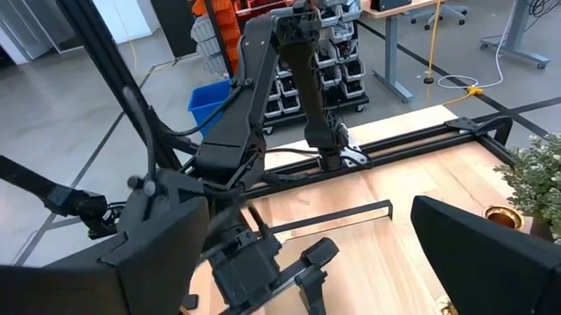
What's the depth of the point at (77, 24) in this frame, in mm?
435 mm
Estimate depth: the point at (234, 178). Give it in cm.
29.4 cm
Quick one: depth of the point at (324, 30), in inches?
87.2 in
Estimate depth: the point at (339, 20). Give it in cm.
203.1 cm
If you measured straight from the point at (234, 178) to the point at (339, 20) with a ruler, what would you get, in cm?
206.9 cm
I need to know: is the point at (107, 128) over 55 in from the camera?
yes
